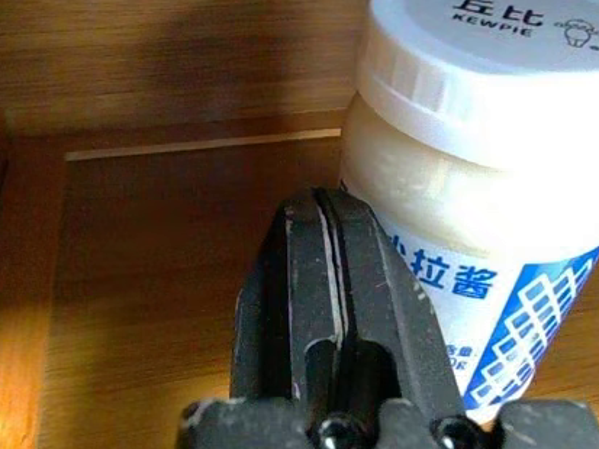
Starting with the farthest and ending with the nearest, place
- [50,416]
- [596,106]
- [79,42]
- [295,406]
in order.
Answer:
[79,42], [50,416], [596,106], [295,406]

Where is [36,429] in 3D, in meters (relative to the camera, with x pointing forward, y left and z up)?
(0.149, 0.069, -0.054)

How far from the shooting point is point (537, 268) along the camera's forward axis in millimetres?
101

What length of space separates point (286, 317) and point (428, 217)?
0.127 feet

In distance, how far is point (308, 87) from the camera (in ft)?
0.830

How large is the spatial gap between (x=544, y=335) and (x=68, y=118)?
19.9cm

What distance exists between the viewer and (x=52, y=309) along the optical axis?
0.178m

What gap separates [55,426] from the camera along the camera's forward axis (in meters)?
0.150

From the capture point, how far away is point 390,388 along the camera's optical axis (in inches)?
2.68

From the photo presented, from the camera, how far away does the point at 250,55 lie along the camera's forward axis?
0.775ft

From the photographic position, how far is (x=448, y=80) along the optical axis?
0.279 feet

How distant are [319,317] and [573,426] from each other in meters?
0.031

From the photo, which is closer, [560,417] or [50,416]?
[560,417]

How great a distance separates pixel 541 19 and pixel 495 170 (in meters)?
0.032

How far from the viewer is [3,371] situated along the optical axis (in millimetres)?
159

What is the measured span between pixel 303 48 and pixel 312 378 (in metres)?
0.195

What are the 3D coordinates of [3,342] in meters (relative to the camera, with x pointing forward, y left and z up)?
(0.166, 0.088, -0.035)

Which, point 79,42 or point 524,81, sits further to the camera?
point 79,42

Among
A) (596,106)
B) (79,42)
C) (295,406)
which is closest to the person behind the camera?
(295,406)

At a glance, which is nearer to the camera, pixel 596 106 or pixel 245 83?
pixel 596 106

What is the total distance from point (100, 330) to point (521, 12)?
14.3 centimetres

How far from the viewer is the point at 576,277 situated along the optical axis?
10.9 centimetres

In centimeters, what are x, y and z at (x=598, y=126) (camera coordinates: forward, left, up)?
(8.6, -4.5, 1.5)
